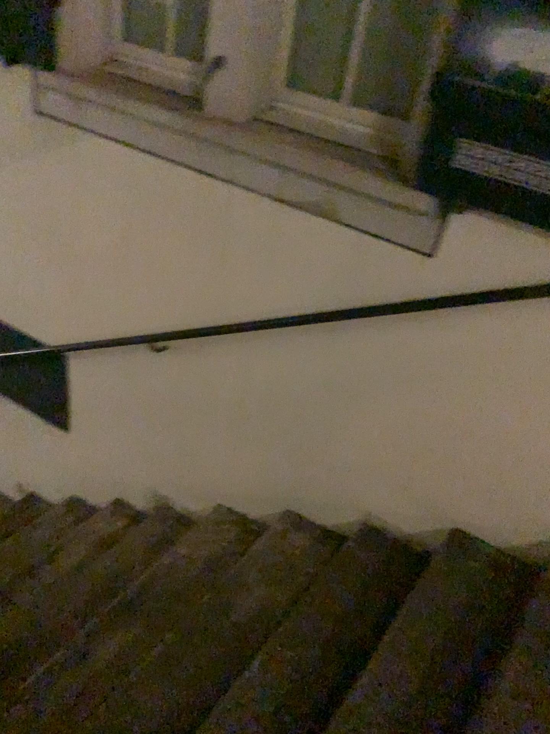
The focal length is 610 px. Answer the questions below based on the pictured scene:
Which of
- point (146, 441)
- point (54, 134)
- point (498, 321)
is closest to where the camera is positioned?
point (498, 321)

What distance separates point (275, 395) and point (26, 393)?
1560 millimetres

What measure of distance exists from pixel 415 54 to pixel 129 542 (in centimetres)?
218

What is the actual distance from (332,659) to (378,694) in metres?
0.24

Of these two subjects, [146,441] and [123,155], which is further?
[146,441]

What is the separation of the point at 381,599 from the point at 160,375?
125 centimetres

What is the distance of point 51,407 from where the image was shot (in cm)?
311

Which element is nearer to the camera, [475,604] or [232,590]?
[475,604]

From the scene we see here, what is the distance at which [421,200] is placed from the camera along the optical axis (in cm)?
165

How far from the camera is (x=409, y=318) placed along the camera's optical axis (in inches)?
72.3

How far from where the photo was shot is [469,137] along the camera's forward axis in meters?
1.49

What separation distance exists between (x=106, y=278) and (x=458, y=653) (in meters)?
1.84

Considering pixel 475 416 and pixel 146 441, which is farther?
pixel 146 441

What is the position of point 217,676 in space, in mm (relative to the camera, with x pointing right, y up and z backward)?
(-169, -951, -1819)

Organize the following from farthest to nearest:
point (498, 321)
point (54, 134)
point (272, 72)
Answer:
point (54, 134) > point (272, 72) > point (498, 321)

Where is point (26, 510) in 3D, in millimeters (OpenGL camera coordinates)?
(-1326, -808, -3242)

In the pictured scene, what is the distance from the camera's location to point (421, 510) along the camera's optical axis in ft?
6.91

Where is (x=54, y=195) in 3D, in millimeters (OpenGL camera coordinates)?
(-879, 656, -2428)

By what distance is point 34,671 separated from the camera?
6.69 feet

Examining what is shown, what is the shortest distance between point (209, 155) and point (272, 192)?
255 mm

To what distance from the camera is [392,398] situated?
1.99m

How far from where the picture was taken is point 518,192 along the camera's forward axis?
4.81ft

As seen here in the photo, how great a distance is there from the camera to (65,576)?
2.55 metres
